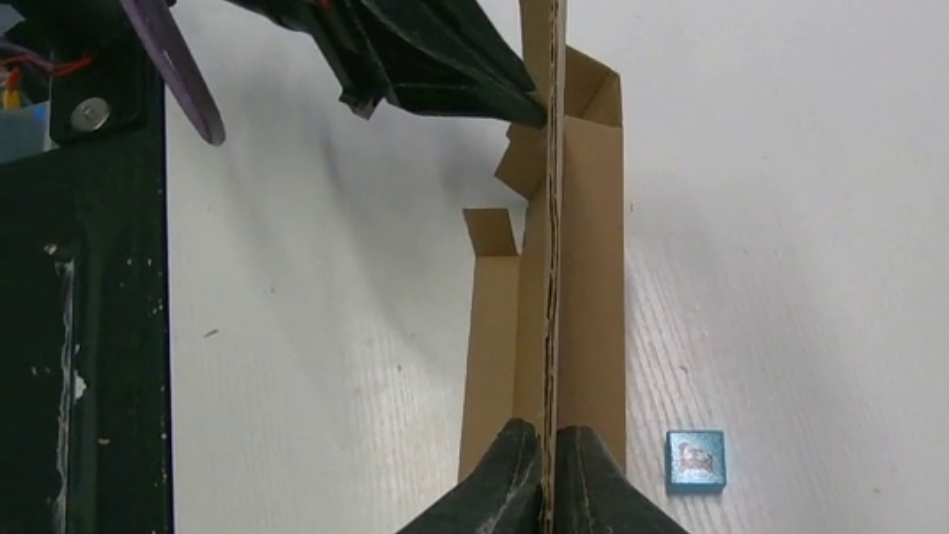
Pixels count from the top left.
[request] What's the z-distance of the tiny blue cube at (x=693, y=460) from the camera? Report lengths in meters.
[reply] About 0.348 meters.
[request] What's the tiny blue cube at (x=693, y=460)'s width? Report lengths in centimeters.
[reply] About 3.0 centimeters.
